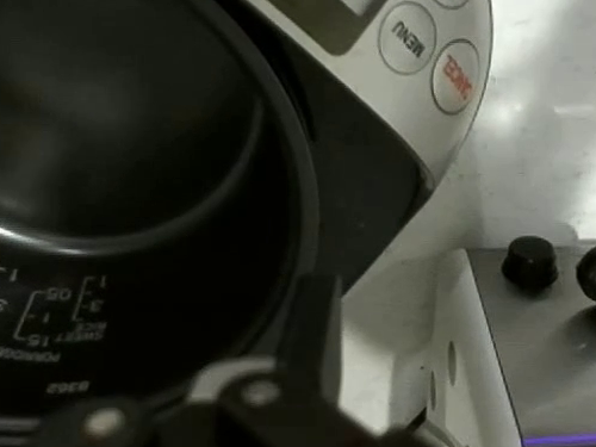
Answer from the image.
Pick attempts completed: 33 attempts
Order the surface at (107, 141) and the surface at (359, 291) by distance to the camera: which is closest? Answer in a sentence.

Between the surface at (107, 141) and the surface at (359, 291), the one closer to the camera is the surface at (107, 141).

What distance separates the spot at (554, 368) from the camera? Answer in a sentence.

From where the picture was taken, the spot at (554, 368) is about 38.7 centimetres away.

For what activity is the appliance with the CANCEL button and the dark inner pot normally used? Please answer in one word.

Cooking

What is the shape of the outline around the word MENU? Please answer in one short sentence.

The outline around the word MENU is circular.

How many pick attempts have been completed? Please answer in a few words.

33 attempts

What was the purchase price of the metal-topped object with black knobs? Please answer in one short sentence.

The purchase price cannot be determined from the photo.

